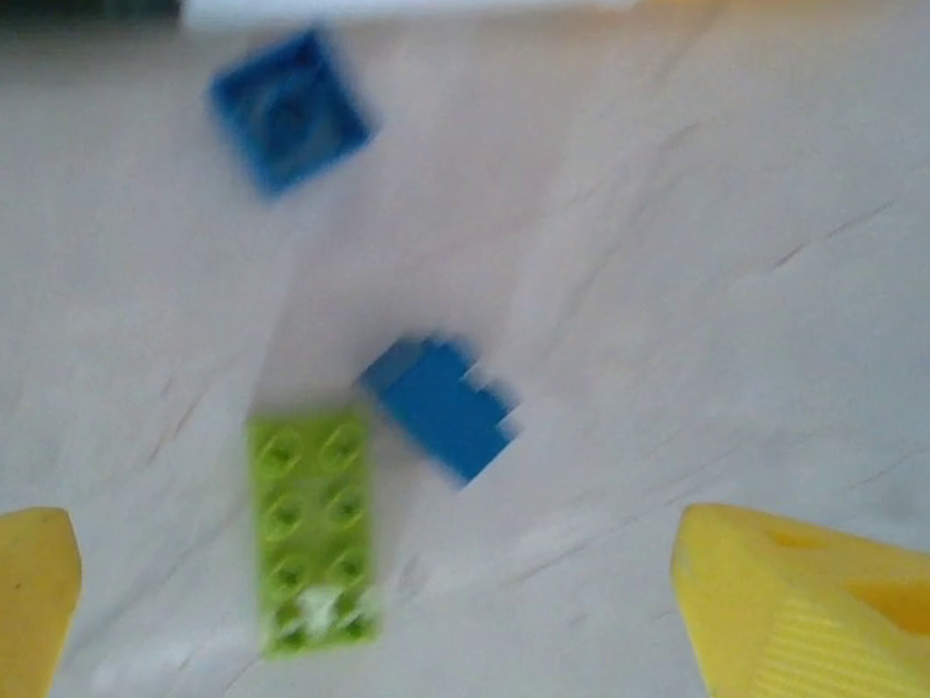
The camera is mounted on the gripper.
Question: How wide must the gripper open to fit around the blue lego @ (286,108)?
1) 0.019 m 2) 0.031 m
Answer: 2) 0.031 m

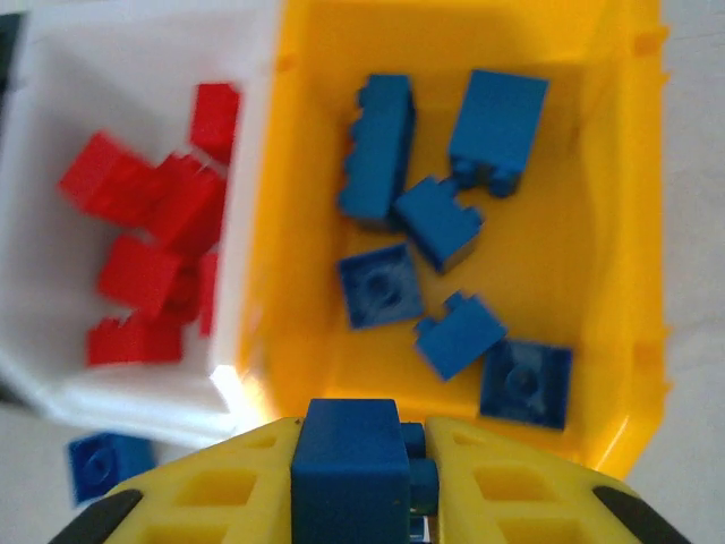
Question: How wide must the gripper open to fit around the blue brick @ (527,374)?
1) 0.030 m 2) 0.053 m
Answer: 1) 0.030 m

